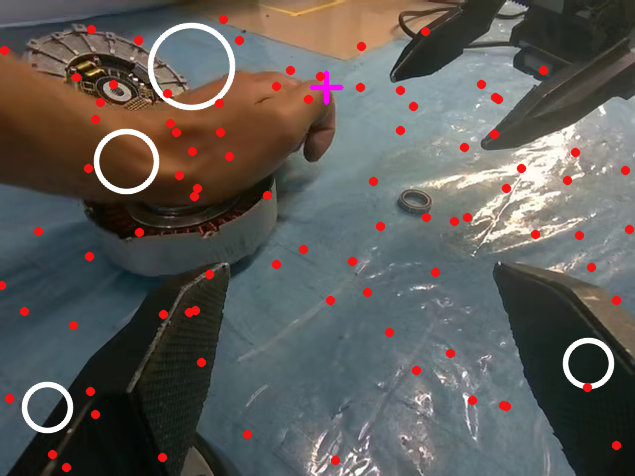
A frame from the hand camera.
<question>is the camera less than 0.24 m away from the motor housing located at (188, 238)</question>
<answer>Yes.</answer>
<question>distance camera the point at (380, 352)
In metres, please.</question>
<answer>I'd estimate 0.166 m.</answer>
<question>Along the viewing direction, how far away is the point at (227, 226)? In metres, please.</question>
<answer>It's roughly 0.174 m from the lens.</answer>
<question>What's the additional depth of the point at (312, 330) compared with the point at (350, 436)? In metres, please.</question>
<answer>Estimated 0.032 m.</answer>
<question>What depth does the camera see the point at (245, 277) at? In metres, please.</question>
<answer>0.193 m.</answer>
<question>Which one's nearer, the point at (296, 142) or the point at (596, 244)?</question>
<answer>The point at (296, 142) is closest.</answer>
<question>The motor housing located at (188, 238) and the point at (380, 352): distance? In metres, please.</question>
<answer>About 0.096 m, straight-line.</answer>
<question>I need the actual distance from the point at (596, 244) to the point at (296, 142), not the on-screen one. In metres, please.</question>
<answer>The distance is about 0.182 m.</answer>
